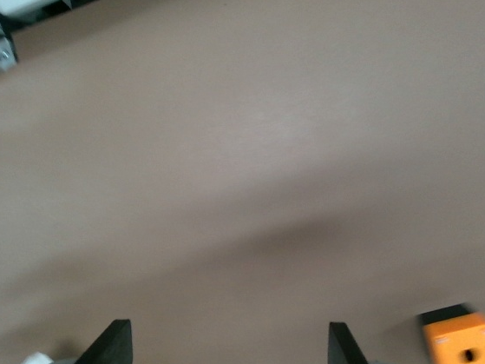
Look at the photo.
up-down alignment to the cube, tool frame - Down 159 mm.
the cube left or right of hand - Right.
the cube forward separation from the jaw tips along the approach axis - 262 mm.
